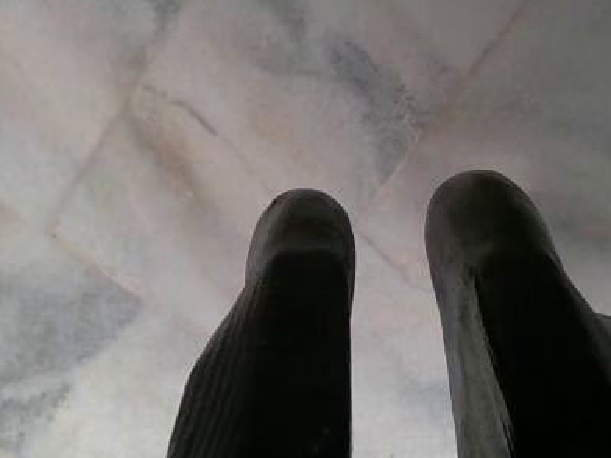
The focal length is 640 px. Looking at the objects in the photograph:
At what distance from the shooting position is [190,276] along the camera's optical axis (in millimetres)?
709

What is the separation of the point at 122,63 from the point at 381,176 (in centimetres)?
30.8

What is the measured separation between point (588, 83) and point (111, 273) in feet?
1.79

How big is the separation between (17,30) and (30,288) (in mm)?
292

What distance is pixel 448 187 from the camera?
0.10 meters

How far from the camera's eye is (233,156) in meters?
0.68

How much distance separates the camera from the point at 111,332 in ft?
2.42

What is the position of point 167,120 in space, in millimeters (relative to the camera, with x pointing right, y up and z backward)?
(-148, 118, -692)

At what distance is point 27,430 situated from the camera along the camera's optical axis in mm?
778

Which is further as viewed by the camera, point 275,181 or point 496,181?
point 275,181

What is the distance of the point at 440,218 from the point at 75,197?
689mm

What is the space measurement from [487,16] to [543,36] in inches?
2.31

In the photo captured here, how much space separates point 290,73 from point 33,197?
1.068 feet

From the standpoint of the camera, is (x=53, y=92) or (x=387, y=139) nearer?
(x=387, y=139)

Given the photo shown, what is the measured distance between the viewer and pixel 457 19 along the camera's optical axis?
2.025 feet

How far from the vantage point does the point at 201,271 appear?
2.316 ft

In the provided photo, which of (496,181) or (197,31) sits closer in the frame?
(496,181)

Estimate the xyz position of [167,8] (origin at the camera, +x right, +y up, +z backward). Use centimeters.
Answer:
(-14.7, 23.7, -67.7)

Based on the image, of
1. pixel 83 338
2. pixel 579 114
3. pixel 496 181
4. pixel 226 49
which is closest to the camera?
pixel 496 181

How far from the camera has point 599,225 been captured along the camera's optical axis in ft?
2.02

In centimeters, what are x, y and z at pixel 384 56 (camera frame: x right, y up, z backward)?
(8.1, 17.6, -63.6)

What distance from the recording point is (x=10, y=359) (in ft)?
2.52

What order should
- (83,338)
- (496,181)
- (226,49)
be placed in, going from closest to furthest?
(496,181) < (226,49) < (83,338)
